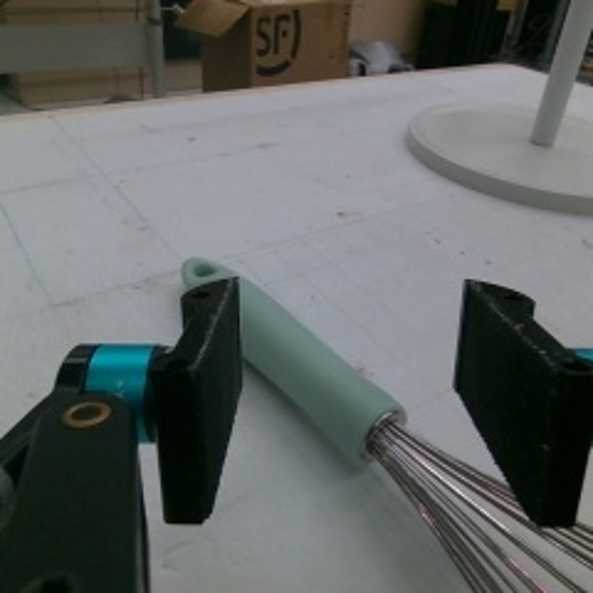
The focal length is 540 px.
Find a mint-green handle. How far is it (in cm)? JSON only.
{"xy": [344, 403], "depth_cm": 17.4}
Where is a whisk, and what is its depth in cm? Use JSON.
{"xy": [463, 500], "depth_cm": 16.9}
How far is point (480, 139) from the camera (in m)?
0.422
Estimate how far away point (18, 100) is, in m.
2.427
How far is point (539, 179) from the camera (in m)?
0.363
